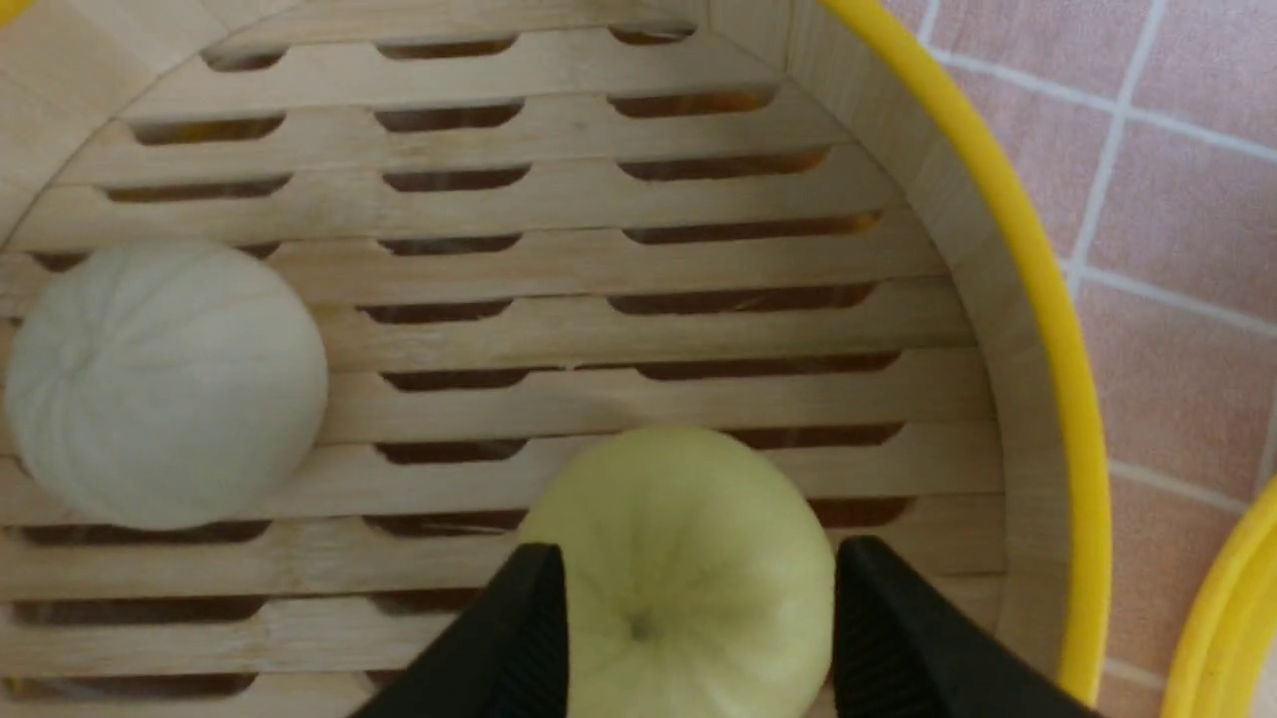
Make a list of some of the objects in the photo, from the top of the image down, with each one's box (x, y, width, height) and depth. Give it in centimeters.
bamboo steamer basket: [0, 0, 1109, 718]; 18.5 cm
white dumpling: [4, 240, 323, 290]; 14.5 cm
white dumpling: [520, 427, 315, 291]; 12.8 cm
yellow round container: [1162, 483, 115, 235]; 16.7 cm

